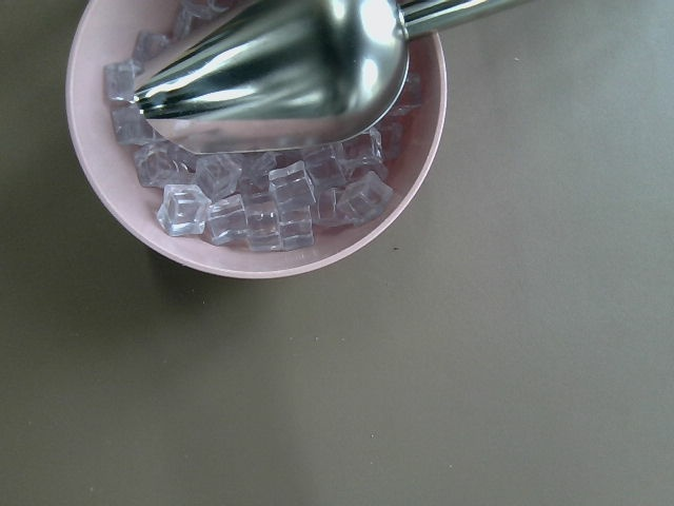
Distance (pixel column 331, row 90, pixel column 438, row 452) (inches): 10.1
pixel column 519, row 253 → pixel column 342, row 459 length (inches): 7.6
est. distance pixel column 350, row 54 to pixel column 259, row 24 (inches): 1.9
